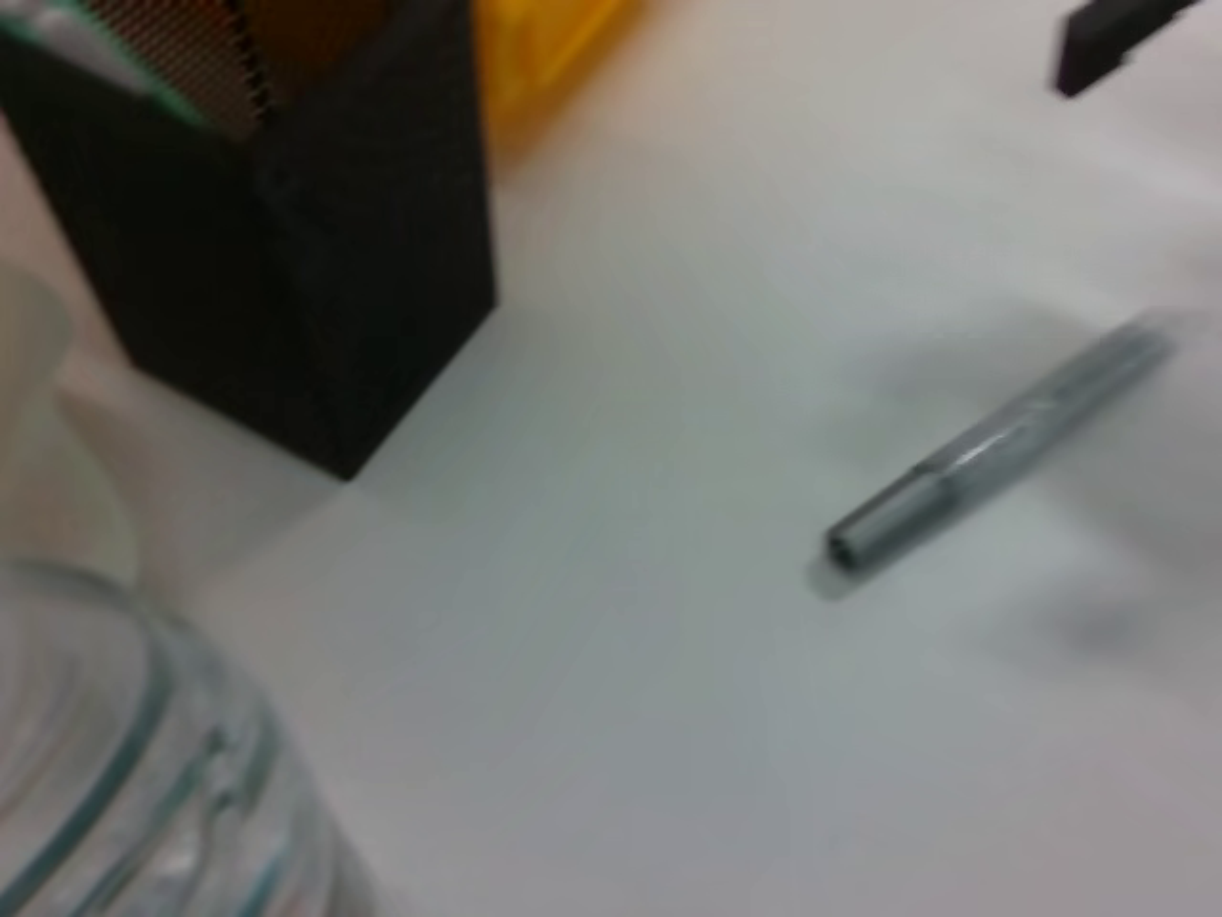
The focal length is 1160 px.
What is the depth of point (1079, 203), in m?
0.348
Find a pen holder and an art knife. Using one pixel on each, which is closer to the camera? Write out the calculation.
Pen holder: at (289, 251), depth ≈ 22.1 cm
Art knife: at (1003, 449), depth ≈ 28.5 cm
Compare the depths: 22.1 < 28.5
Closer to the camera: pen holder
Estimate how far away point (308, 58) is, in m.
0.276
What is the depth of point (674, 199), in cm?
34.4
